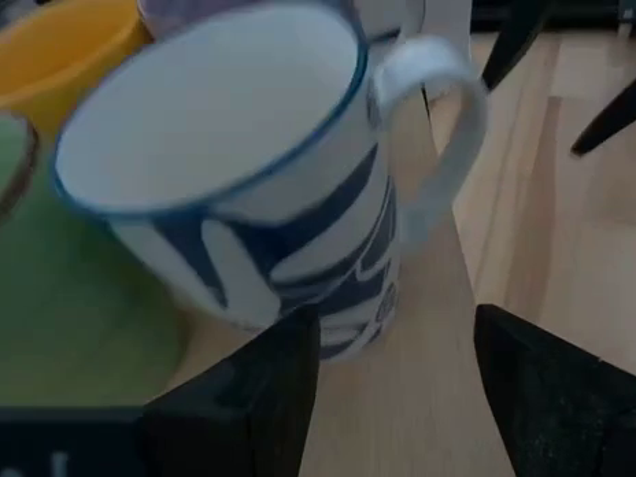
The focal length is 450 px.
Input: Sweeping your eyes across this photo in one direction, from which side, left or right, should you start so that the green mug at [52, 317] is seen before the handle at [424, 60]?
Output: Left.
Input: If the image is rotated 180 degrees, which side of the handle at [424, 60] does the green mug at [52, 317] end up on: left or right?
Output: Right.
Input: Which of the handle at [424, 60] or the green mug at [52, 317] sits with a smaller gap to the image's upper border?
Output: The handle.
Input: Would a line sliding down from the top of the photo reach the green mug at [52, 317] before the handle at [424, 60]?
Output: No.
